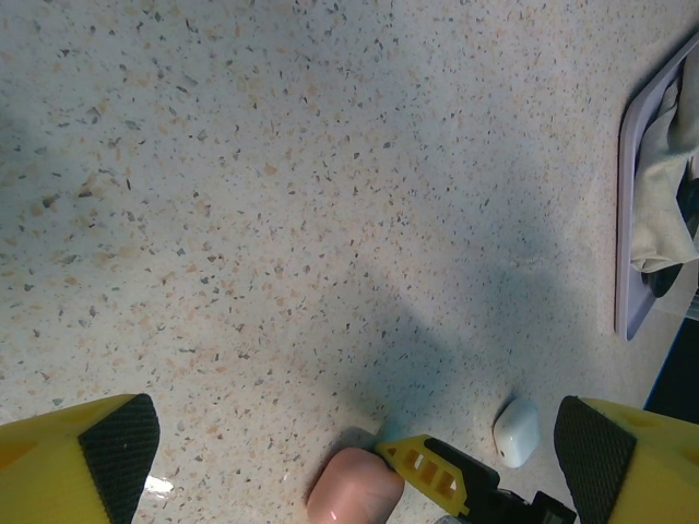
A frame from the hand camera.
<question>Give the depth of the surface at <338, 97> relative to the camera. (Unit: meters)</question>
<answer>0.171 meters</answer>
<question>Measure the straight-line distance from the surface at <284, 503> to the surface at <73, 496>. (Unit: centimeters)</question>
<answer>16.1 centimeters</answer>
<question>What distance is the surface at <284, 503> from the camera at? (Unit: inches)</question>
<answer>8.2 inches</answer>
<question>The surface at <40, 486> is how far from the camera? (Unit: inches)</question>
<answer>2.4 inches</answer>
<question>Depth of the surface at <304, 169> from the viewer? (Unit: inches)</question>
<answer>6.6 inches</answer>
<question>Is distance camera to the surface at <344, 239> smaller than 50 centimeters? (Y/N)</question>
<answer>Y</answer>
